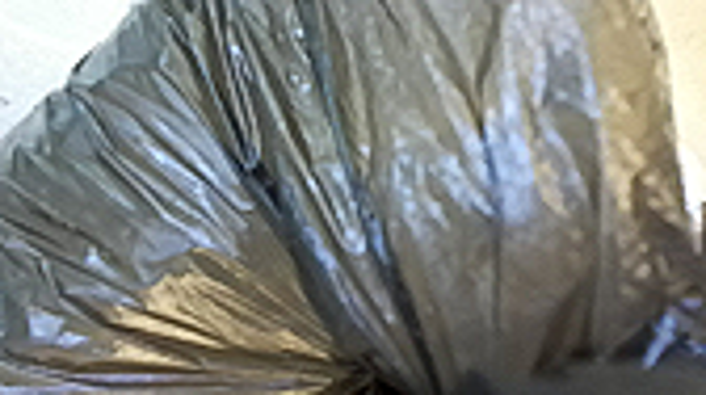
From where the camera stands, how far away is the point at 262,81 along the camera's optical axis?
136mm

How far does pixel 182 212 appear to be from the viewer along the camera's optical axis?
0.441ft

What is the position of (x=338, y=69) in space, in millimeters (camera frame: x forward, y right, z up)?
(133, -5, 45)

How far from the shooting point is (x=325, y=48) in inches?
5.20

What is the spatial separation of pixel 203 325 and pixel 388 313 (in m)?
0.06

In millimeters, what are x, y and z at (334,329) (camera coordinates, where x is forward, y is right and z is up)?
(142, -7, -49)

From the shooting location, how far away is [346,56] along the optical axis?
131 millimetres

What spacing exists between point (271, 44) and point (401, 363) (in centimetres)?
12.2

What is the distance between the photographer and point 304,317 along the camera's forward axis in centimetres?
14.4

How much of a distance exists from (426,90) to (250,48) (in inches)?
2.53

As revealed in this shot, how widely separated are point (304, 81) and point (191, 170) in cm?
5.1

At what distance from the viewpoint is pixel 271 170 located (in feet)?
0.45

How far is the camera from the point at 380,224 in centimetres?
12.8

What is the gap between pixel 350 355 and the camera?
0.14 metres

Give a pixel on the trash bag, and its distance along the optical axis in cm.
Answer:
(472, 212), 12.6 cm
